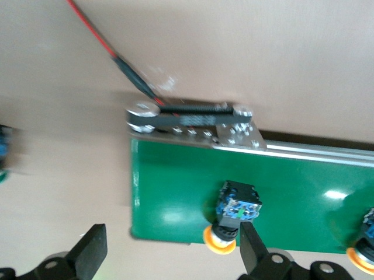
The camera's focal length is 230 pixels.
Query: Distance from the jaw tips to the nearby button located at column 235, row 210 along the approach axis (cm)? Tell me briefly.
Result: 6.9 cm.
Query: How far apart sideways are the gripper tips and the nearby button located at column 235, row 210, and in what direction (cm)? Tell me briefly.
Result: 5.8 cm to the right, roughly.
